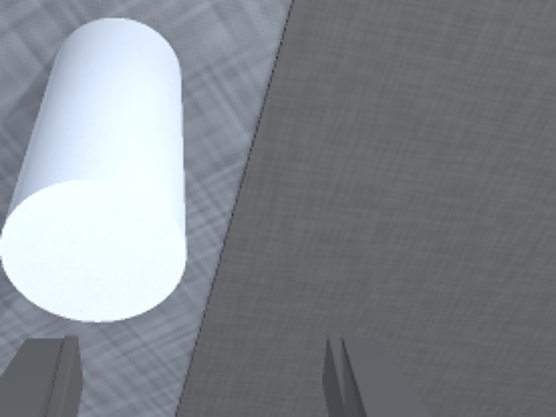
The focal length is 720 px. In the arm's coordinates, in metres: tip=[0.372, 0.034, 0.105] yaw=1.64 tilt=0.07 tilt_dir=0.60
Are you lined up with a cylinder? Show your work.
Cylinder: pixel (101, 180)
Going straight down, the gripper lands at: (188, 76)
Error right in the picture: about -0.017 m
Error up in the picture: about 0.016 m (as if seen from straight overhead; perspective puts the point's pixel below the landing spot)
Picture right, in the arm's axes = (cos(yaw), sin(yaw)) = (cos(1.64), sin(1.64)) = (-0.069, 0.998)
Picture up, in the arm's axes = (-sin(yaw), cos(yaw)) = (-0.998, -0.069)
Move = error right * picture right + error up * picture up = -0.017 * (-0.069, 0.998) + 0.016 * (-0.998, -0.069) = (-0.015, -0.018) m
Goal = tip + move = (0.372, 0.034) + (-0.015, -0.018) = (0.357, 0.016) m
Distance to move = sqrt((-0.015)^2 + (-0.018)^2) = 0.023 m
Lined up (within 0.02 m)? 0.023 >= 0.02, so no
